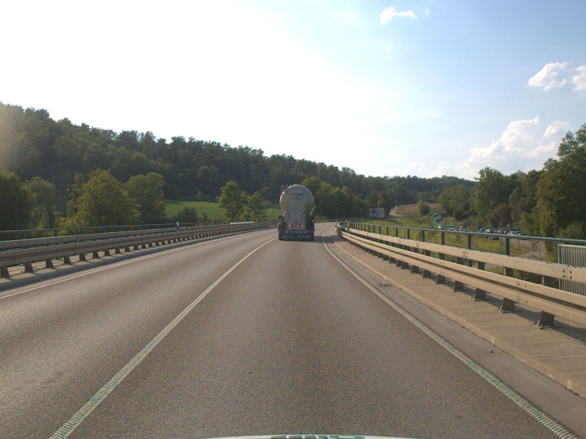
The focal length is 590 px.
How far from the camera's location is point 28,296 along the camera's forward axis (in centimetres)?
1013

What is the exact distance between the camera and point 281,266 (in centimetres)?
1668

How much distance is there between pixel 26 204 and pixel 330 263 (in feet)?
135

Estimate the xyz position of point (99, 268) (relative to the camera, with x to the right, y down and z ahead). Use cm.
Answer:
(-504, 121, 1539)

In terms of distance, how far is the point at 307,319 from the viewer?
8.05 meters

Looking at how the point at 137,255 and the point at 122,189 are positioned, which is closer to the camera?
the point at 137,255

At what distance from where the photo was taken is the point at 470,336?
716 centimetres

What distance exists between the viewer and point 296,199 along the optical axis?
134ft

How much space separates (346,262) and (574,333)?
12.1 m

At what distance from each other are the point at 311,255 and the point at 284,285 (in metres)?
9.21

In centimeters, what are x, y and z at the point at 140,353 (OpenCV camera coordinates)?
(-158, 132, 611)

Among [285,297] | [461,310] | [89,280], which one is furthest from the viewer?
[89,280]

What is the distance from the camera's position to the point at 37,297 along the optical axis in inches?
395

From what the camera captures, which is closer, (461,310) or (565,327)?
(565,327)

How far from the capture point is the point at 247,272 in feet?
49.0

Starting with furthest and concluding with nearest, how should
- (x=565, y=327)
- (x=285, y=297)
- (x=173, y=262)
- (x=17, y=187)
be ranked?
(x=17, y=187) > (x=173, y=262) > (x=285, y=297) > (x=565, y=327)

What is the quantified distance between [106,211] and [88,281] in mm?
65612

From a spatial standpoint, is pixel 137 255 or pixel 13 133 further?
pixel 13 133

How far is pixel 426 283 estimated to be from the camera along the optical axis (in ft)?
38.4

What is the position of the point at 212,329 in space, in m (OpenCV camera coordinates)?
(-1.00, 1.31, 7.37)

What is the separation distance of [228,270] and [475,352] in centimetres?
961

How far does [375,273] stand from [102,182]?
202 ft

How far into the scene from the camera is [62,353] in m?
6.02
